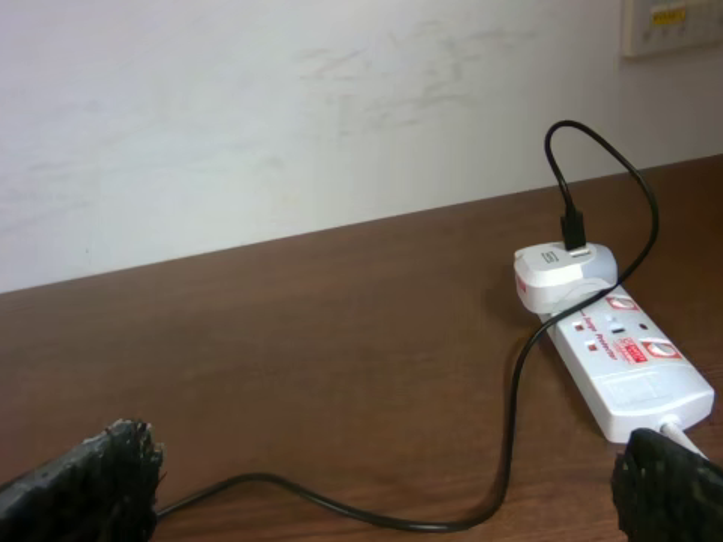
Query: depth check: pixel [458, 354] beyond pixel [624, 259]?
Result: No.
Query: Compare the depth of pixel [329, 356] and pixel [622, 324]; which is closer to the camera? Use a full sentence.
Result: Weighing pixel [329, 356] against pixel [622, 324] for camera distance, the nearer is pixel [622, 324].
Query: camera distance: pixel [661, 258] less than pixel [142, 77]?
Result: Yes.
Query: In this photo, does pixel [258, 505] lie less than 100 millimeters from the point the shot was taken from?
Result: No.
Query: Distance of pixel [458, 354] relative to pixel [661, 258]? Use a full sentence.
Result: The distance of pixel [661, 258] from pixel [458, 354] is about 218 millimeters.
Query: Not the pixel distance, the real one: how far is pixel [329, 356] from pixel [142, 77]? Use a full sentence.
Result: Between pixel [329, 356] and pixel [142, 77], the distance is 379 millimeters.
Query: Measure pixel [622, 324] to pixel [624, 259], straight line. Use a full sentence.
Result: Between pixel [622, 324] and pixel [624, 259], the distance is 140 millimeters.
